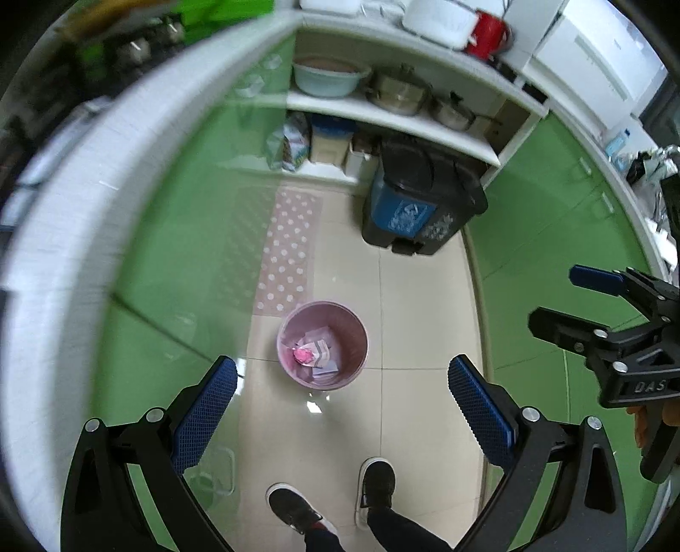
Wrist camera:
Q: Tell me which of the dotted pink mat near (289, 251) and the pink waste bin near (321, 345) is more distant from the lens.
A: the dotted pink mat
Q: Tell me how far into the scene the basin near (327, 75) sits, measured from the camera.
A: 26.1 inches
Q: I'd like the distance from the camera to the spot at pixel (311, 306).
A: 24.6 inches
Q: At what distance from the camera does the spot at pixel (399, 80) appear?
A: 28.1 inches
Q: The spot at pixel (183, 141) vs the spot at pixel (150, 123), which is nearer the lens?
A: the spot at pixel (150, 123)
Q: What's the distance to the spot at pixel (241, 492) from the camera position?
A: 23.6 inches
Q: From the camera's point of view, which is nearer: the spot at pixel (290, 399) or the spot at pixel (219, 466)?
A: the spot at pixel (219, 466)
